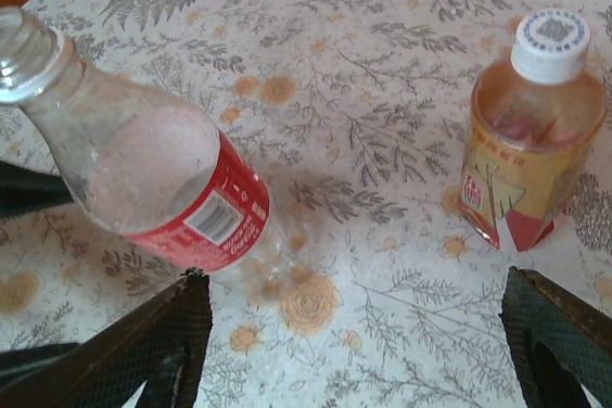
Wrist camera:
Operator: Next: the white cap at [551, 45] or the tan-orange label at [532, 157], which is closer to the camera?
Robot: The white cap.
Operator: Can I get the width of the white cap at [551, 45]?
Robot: 28 mm.
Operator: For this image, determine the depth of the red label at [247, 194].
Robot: 223 mm.
